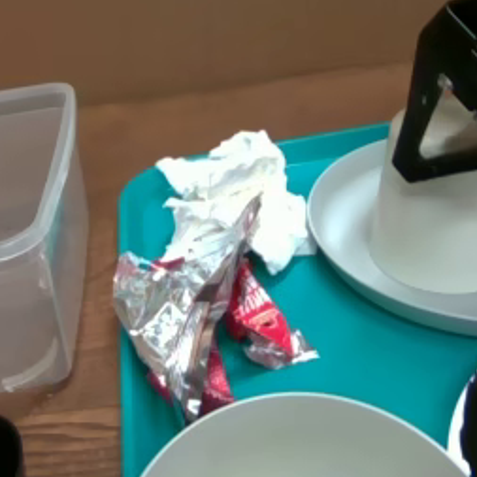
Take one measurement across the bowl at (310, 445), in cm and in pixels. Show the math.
True size: about 9.6 cm
Edges: (159, 452), (445, 452)
Size in the image = 445 - 159 = 286 px
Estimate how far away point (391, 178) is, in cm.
32.0
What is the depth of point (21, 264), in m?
0.26
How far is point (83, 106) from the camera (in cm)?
62.8
